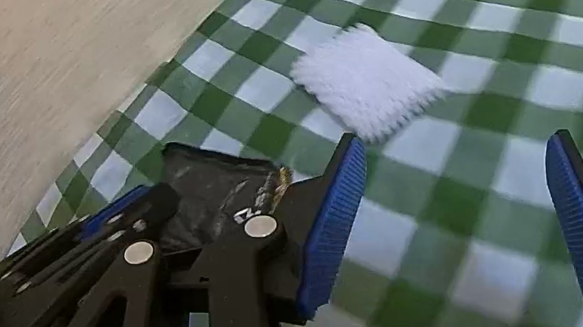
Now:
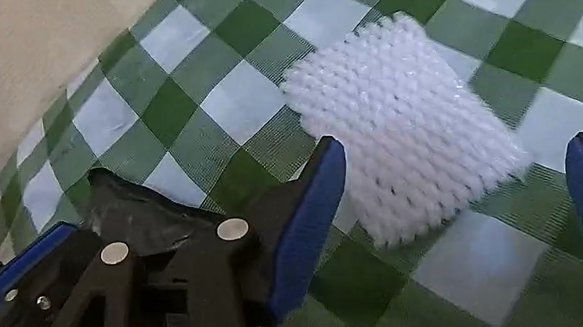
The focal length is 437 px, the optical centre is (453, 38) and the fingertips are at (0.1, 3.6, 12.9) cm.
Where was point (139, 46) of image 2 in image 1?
[182, 67]
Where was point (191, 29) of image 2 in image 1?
[219, 53]
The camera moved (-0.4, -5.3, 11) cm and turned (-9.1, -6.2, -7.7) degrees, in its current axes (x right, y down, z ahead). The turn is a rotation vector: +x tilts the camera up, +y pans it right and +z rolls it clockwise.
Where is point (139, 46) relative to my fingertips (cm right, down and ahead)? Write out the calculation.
In image 1: (182, 67)
Lens distortion: too large to triangulate
Depth by eye: about 18.8 cm
Right of the camera: about -16.7 cm
Down from the camera: about 0.4 cm
Offset = (right, down, depth) - fingertips = (-16.7, 0.4, 18.8) - (0.1, 3.6, 12.9) = (-16.8, -3.2, 5.9) cm
Between the fingers? no
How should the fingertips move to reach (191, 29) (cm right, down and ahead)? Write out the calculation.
In image 1: (219, 53)
Lens distortion: noticeable, but triangulation still works here
With the camera's turn undone = (219, 53) rotated by (9.1, 6.2, 7.7) degrees = (279, -43)
Parallax in x = 279 - 191 = 88 px
Pixels from centre = 279 - 453 = -174 px
Depth = (focal length * move right - pixels from centre * move ahead) / parallax = (437 * (-0.4) - (-174) * 11) / 88 = (-174.8 - (-1914)) / 88 = 1739.2 / 88 = 19.8 cm
Right of the camera: about -13.7 cm
Down from the camera: about -0.5 cm
Offset = (right, down, depth) - fingertips = (-13.7, -0.5, 19.8) - (0.1, 3.6, 12.9) = (-13.8, -4.1, 6.9) cm
Between the fingers? no
